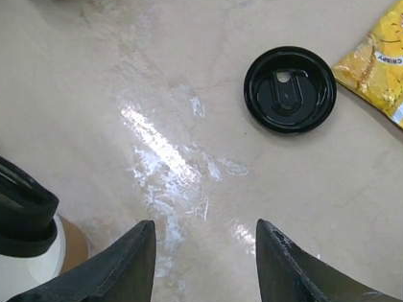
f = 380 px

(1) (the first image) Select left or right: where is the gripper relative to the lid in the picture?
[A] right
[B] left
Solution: B
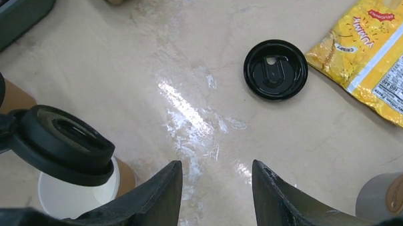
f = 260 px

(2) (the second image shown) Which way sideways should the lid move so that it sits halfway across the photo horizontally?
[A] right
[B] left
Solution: B
